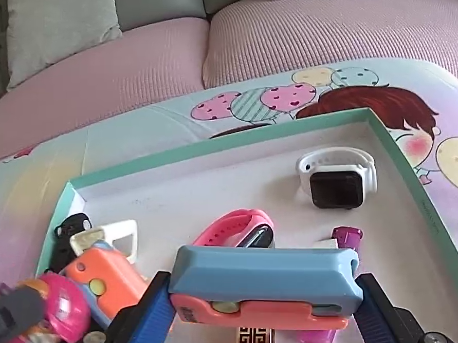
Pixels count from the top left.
Query: Hooking the white smartwatch and towing it leftward across the picture would take it which way, away from the centre or toward the centre?
Result: toward the centre
Query: Would turning the camera to the left make the white smartwatch drift toward the edge of the frame?
Result: yes
